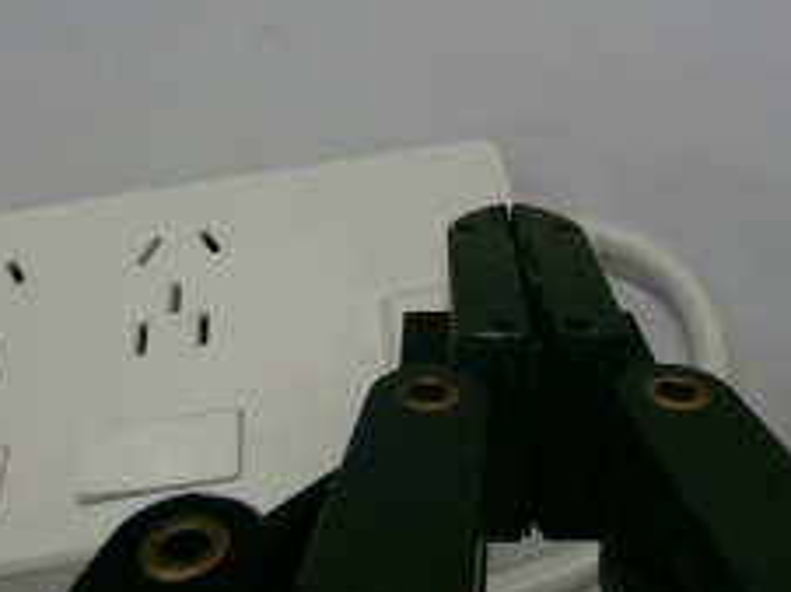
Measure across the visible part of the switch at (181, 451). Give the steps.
Real span: about 2.9 cm
Edges: (80, 468), (239, 443)
Span in pixels = sqrt((239 - 80)^2 + (468 - 443)^2) = 161 px
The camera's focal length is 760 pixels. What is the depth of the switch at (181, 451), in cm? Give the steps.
Depth = focal length * real span / span in pixels = 760 * 2.9 / 161 = 13.7 cm
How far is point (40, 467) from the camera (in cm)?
13.8
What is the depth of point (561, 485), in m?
0.079
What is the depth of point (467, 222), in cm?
10.7
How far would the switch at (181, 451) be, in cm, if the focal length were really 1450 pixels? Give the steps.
Depth = focal length * real span / span in pixels = 1450 * 2.9 / 161 = 26.1 cm
